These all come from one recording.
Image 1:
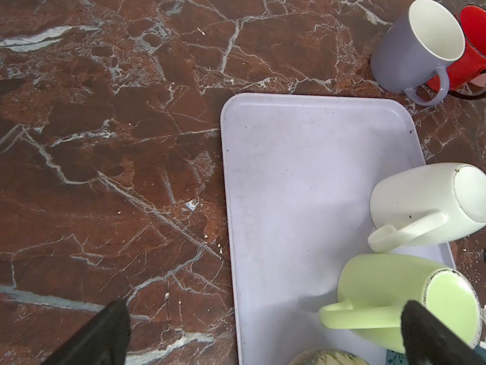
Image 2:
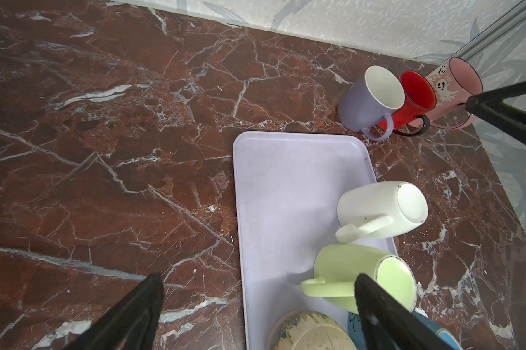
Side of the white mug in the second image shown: right.
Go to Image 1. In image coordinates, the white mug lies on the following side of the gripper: right.
